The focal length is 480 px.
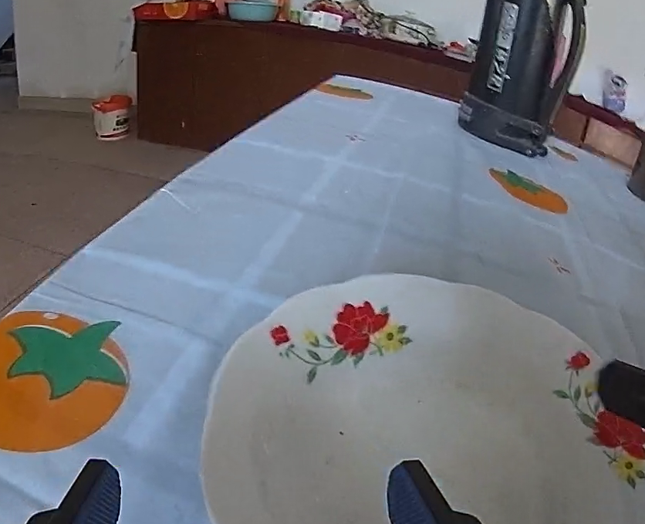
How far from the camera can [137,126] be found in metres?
2.646

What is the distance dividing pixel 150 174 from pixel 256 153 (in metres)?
2.076

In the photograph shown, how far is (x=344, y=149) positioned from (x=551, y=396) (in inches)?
12.21

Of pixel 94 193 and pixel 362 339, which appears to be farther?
pixel 94 193

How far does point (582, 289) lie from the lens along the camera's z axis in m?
0.297

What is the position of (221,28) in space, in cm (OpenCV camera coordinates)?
(-47.0, -122.8, 220.7)

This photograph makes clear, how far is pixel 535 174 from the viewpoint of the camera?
1.642 feet

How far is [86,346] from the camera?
0.597ft

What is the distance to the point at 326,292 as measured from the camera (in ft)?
0.622

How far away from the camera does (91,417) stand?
15.2 cm

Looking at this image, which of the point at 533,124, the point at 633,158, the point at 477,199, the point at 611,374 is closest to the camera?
the point at 611,374

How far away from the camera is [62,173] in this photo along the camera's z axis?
2211mm

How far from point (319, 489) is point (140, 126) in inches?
112.83

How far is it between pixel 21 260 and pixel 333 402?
1.784 m

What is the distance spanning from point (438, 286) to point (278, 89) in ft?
7.538

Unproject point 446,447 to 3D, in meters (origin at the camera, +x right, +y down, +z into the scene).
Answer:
(0.048, 0.067, 0.164)

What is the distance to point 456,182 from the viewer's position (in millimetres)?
411

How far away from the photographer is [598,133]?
1.946 m

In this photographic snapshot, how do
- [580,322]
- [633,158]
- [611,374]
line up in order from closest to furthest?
[611,374] → [580,322] → [633,158]

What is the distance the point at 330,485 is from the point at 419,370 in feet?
0.226

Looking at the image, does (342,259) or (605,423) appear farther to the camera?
(342,259)

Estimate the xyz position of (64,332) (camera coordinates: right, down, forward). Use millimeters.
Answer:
(-114, 28, 186)

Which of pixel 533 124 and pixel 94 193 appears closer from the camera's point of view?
pixel 533 124
